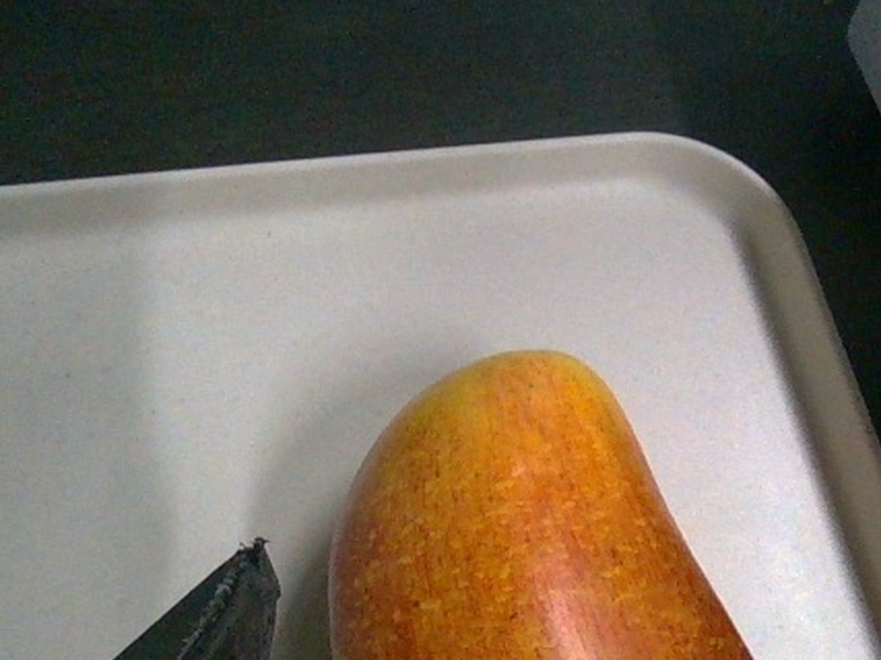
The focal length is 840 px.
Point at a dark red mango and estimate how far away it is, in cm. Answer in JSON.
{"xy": [562, 642], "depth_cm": 10.0}
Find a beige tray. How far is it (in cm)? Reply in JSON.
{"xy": [106, 355], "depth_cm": 17.3}
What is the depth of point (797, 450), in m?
0.170
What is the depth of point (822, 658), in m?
0.152
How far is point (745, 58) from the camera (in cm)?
22.5
